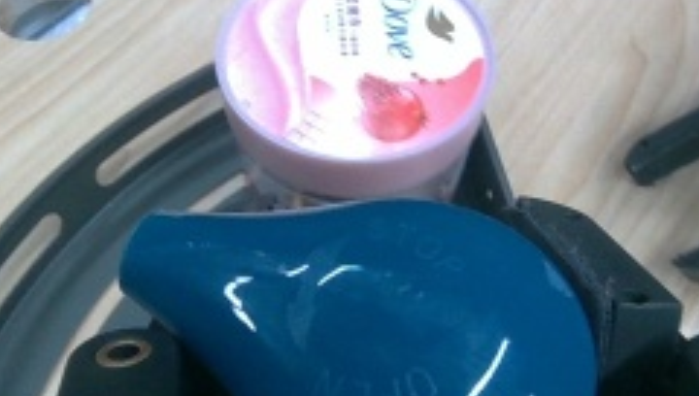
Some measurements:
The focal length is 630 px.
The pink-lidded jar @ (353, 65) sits 217 millimeters from the camera.
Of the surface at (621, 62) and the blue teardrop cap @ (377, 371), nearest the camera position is the blue teardrop cap @ (377, 371).
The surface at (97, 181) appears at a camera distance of 253 millimeters.
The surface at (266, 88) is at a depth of 211 millimeters.
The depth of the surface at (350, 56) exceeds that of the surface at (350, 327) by 148 millimeters.
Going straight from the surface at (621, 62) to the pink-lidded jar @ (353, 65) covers 169 millimeters.
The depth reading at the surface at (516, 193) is 277 millimeters.
